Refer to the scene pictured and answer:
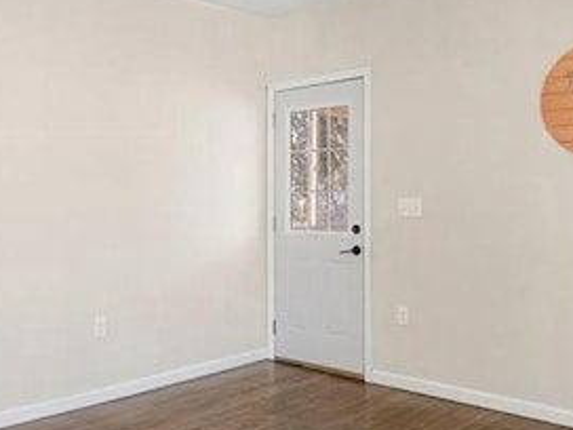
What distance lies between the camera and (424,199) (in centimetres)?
422

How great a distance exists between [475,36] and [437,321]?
179 cm

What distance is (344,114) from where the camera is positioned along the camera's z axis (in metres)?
4.68

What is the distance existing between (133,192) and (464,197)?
2112 millimetres

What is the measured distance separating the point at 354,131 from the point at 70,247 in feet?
6.92

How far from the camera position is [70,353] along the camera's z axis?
12.5 ft

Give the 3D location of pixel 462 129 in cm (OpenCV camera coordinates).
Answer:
(109, -53, 407)

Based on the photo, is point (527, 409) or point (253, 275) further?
point (253, 275)

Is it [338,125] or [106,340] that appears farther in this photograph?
[338,125]

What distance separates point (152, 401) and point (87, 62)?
2.16 m

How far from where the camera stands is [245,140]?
4.95 m

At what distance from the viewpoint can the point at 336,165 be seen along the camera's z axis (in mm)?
4744

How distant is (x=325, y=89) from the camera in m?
4.77

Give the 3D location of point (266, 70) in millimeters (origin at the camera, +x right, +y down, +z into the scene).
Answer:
(-167, -1128, 5062)

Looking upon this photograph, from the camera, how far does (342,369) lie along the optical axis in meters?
4.64

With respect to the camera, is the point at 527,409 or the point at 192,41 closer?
the point at 527,409

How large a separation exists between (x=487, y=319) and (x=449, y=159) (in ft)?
3.35

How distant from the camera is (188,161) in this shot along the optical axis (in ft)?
14.9

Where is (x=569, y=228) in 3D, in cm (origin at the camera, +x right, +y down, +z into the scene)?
(157, 8, 365)

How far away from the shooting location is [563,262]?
3675 millimetres

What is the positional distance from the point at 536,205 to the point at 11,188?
2998 mm
